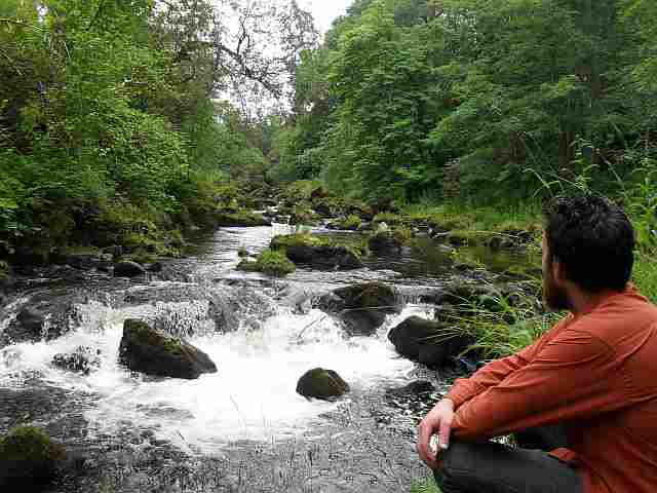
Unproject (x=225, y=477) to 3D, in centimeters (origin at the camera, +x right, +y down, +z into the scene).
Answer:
(-91, 203, 452)

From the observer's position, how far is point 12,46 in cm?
992

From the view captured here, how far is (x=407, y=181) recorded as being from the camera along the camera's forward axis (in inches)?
1050

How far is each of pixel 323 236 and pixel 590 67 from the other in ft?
33.6

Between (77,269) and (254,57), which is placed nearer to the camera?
(77,269)

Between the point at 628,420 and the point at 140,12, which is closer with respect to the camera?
the point at 628,420

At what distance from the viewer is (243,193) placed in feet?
124

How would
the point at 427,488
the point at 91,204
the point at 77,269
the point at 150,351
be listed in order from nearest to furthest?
the point at 427,488 → the point at 150,351 → the point at 77,269 → the point at 91,204

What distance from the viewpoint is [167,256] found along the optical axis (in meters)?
13.5

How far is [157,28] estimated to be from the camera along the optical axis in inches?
700

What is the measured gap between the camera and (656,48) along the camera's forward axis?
41.9ft

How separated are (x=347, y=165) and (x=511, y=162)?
40.3 feet

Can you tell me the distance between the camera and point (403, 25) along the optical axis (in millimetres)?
37156

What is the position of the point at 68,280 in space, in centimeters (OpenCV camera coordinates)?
(-511, 68, 1009)

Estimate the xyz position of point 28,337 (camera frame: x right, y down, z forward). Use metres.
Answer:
(-4.44, 1.34, 7.59)

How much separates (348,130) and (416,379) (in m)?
23.4

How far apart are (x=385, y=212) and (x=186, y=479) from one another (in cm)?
2312

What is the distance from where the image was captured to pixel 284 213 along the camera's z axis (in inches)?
1139

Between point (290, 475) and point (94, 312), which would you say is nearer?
point (290, 475)

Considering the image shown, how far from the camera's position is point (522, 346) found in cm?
402

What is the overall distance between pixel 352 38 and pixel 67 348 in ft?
75.1

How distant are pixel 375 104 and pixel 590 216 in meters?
25.5

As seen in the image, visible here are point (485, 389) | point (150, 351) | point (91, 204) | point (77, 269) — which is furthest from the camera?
point (91, 204)
